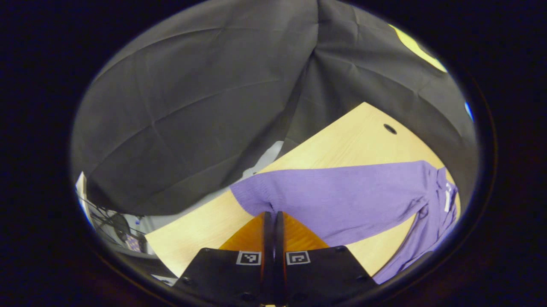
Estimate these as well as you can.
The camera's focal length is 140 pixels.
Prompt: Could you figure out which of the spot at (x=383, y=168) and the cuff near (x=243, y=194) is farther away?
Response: Looks like the spot at (x=383, y=168).

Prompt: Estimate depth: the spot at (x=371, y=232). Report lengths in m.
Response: It's about 0.118 meters away.

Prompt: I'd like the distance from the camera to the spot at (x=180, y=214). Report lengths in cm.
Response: Somewhere near 73.4 centimeters.

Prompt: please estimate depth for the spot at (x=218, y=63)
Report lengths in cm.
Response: Roughly 40.5 centimeters from the viewpoint.

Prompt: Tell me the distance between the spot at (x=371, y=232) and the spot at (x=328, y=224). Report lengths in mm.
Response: Looks like 69 millimeters.

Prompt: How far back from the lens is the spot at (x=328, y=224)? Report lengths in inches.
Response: Its depth is about 5.4 inches.

